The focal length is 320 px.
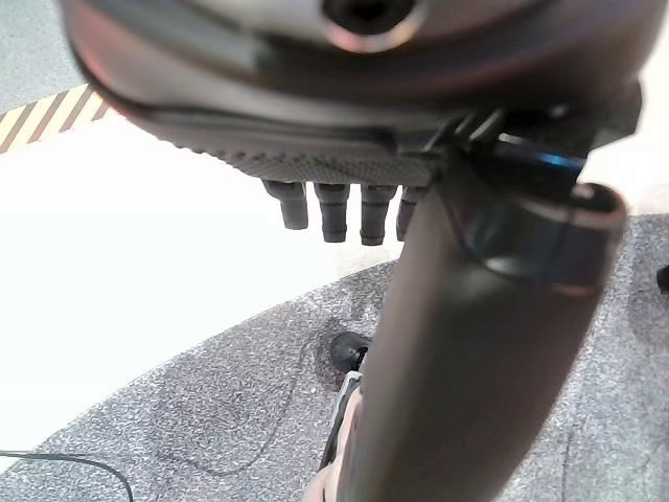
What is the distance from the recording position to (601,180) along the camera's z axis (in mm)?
532

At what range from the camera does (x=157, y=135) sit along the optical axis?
0.07 metres

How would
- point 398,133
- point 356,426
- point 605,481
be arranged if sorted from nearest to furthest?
1. point 398,133
2. point 356,426
3. point 605,481

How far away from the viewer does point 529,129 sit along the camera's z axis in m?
0.06

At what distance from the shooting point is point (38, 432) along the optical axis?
0.48 metres

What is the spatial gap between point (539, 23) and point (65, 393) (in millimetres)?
681

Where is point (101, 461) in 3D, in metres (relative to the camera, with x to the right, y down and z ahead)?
(-0.369, 0.296, 0.474)

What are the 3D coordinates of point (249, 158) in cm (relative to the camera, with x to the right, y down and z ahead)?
(-2.3, -2.4, 7.4)

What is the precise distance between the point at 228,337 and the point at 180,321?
3.18 inches

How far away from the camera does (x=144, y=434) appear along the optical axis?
0.48m

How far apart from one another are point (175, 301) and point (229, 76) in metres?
0.53

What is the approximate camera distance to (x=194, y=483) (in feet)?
1.54

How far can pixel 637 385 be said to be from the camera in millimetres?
488

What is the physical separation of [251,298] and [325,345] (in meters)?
0.14

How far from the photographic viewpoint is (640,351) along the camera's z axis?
49.4 centimetres

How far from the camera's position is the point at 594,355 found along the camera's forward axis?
0.49 m

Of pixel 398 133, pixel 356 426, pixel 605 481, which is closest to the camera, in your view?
pixel 398 133

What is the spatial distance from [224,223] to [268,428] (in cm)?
32.7

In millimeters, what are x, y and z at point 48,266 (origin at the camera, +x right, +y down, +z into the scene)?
(-487, 6, 517)

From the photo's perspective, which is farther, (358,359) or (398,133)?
(358,359)

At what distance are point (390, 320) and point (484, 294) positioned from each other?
0.03 metres

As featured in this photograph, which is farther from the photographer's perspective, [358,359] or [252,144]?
[358,359]

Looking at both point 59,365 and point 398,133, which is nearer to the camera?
point 398,133
